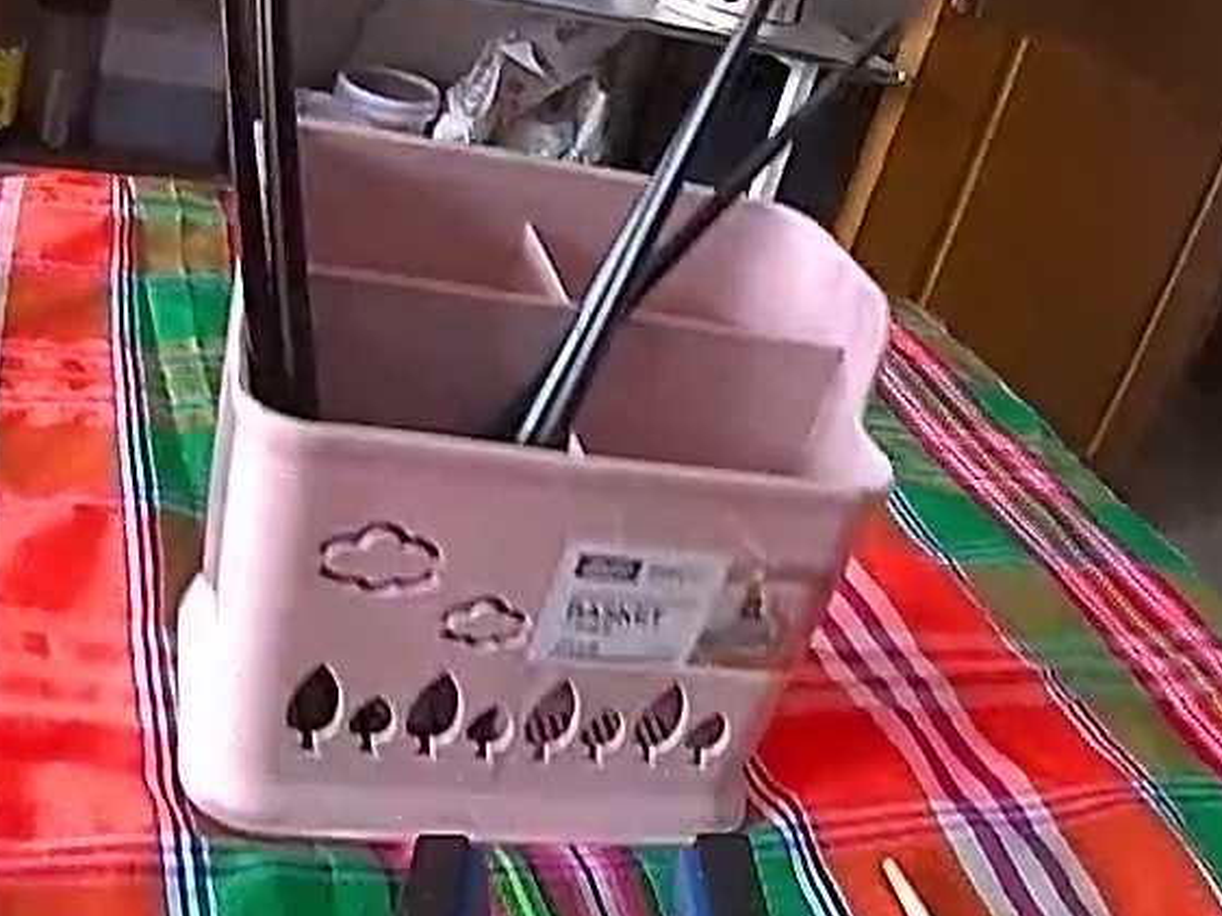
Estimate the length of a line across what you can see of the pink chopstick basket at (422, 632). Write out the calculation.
Real span ≈ 14.0 cm
Edge pixels: (214, 463), (838, 574)
Apparent span = √((838 − 214)² + (574 − 463)²) = 634 px
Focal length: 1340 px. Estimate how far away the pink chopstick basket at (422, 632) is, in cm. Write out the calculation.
Depth = focal length × real span / apparent span = 1340 × 14.0 / 634 = 29.6 cm
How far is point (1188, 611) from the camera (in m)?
0.521
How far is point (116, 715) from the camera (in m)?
0.316
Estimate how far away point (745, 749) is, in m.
0.336
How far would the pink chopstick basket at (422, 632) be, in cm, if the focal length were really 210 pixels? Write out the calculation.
Depth = focal length × real span / apparent span = 210 × 14.0 / 634 = 4.6 cm
